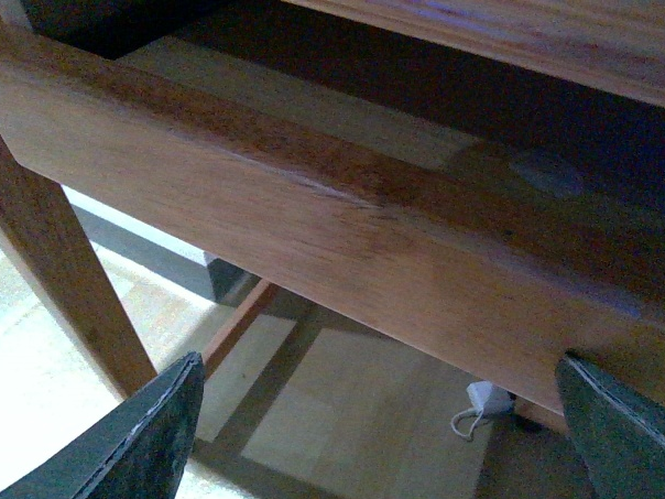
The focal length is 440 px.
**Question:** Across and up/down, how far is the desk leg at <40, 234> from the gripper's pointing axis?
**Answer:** left 21.2 cm and down 5.6 cm

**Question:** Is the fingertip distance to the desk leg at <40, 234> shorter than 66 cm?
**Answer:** yes

